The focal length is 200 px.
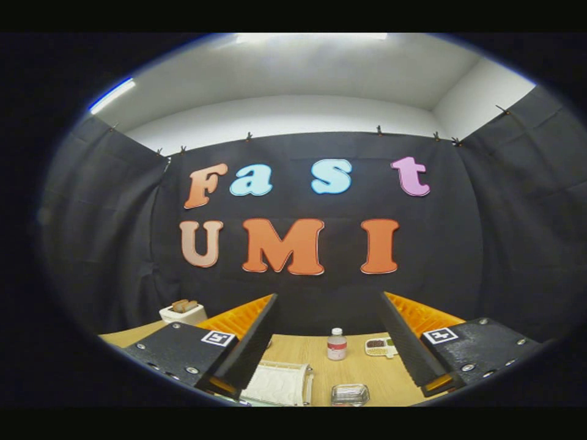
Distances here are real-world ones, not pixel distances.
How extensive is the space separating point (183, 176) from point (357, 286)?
43.61 inches

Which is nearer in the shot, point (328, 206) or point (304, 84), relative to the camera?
point (328, 206)

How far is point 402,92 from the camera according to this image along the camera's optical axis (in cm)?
142.0

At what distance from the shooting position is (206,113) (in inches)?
62.39

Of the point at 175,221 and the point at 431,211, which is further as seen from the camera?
the point at 175,221

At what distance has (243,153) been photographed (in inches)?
37.90

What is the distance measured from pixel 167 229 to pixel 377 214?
3.473ft

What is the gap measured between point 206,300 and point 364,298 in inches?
28.45

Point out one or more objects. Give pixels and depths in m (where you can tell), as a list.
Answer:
- small bottle (337, 344): 0.514 m
- clear shallow dish (350, 394)
- rack (279, 383)
- small tray (380, 346): 0.550 m
- white toaster (186, 317): 0.566 m

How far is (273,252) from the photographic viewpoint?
0.80m

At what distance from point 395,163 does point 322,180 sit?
14.08 inches

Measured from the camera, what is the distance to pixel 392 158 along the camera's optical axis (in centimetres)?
81.2

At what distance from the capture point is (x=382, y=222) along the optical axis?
2.473 ft

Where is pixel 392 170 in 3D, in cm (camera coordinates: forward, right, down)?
(79.7, 43.8, -26.1)

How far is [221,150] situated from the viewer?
1.00 metres

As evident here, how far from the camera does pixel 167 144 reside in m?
1.52

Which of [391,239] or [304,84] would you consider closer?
[391,239]

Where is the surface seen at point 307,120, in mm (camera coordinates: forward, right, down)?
(1515, 90, -974)
